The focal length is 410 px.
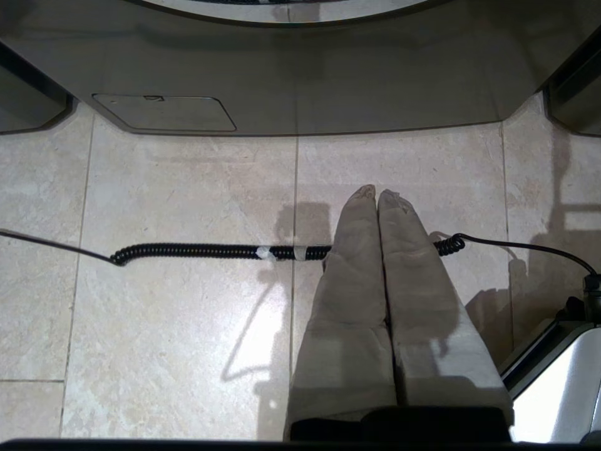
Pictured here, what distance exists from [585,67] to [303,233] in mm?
461

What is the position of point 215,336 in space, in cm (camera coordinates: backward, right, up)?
(-63.2, -12.6, -16.8)

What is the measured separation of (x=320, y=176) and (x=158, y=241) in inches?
10.70

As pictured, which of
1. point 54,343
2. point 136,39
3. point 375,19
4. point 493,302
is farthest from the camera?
point 54,343

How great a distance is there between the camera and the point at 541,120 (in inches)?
25.10

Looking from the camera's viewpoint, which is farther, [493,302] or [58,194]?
[58,194]

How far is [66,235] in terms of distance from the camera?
673mm

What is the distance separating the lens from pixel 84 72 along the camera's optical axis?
48.5 centimetres

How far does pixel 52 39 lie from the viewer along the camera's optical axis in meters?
0.424

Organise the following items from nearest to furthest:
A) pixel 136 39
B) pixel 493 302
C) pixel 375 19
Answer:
1. pixel 375 19
2. pixel 136 39
3. pixel 493 302

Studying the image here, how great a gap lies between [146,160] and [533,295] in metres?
0.642

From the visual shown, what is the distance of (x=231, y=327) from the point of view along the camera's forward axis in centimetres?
63.1

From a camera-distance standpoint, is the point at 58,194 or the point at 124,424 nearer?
the point at 124,424

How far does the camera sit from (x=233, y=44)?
1.360ft

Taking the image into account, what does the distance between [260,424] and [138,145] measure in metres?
0.472

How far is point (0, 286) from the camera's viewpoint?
0.677m

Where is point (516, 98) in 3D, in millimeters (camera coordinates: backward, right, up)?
(-549, 302, 179)

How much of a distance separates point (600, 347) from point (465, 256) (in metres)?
0.280

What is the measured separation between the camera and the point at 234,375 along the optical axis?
2.039 ft

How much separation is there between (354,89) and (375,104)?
54 millimetres

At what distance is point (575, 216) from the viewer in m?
0.610

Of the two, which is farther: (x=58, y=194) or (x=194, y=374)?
(x=58, y=194)

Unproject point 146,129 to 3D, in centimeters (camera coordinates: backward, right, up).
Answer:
(-64.2, -23.0, 14.4)
